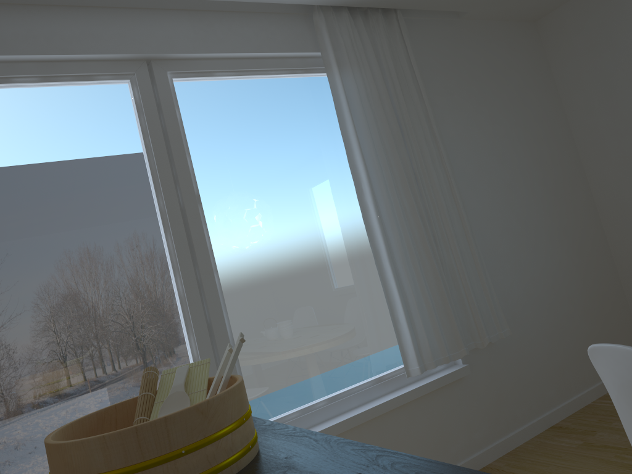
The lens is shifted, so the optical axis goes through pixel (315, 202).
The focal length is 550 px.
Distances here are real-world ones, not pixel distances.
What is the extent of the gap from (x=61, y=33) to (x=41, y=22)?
0.09m

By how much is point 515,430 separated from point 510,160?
5.63ft

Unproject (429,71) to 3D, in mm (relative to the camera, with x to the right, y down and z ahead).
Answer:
(739, -848, 3545)

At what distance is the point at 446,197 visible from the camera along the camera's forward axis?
326 centimetres

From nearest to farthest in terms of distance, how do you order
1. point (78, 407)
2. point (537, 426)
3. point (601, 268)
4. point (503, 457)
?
point (78, 407) → point (503, 457) → point (537, 426) → point (601, 268)

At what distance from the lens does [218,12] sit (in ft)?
9.41

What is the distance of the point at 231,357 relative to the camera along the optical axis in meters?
1.21

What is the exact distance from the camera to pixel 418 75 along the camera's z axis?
3.38 metres

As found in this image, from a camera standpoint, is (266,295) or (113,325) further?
(266,295)

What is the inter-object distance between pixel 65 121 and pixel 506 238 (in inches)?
104

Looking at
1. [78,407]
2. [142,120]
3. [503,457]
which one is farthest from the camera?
[503,457]

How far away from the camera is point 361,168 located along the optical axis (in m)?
3.01

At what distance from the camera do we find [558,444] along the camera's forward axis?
3.04 meters

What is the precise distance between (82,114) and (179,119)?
442 mm

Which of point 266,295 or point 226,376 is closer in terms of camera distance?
point 226,376

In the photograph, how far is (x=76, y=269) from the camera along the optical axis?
7.63 feet

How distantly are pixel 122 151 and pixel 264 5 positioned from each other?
1.15 m

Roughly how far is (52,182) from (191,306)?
81 cm

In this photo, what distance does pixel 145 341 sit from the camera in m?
2.39

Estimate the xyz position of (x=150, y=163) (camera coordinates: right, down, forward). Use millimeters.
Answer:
(-781, -182, 2575)

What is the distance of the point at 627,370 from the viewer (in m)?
1.31

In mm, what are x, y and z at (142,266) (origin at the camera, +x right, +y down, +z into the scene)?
(-780, 290, 2461)

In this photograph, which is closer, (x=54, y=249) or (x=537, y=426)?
(x=54, y=249)
